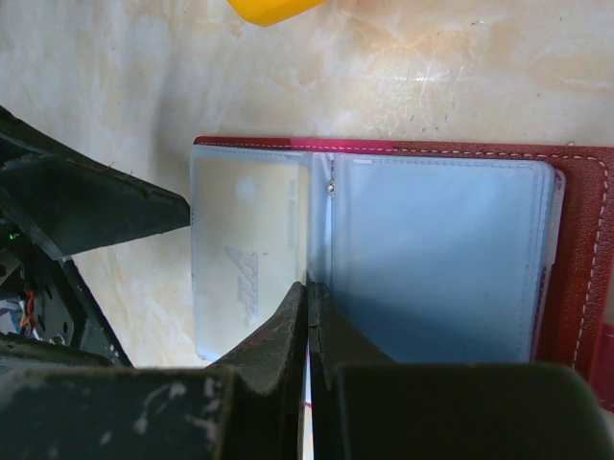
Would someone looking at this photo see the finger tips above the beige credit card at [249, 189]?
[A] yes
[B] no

[B]

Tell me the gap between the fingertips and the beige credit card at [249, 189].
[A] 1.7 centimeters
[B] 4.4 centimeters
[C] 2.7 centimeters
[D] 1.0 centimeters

[B]

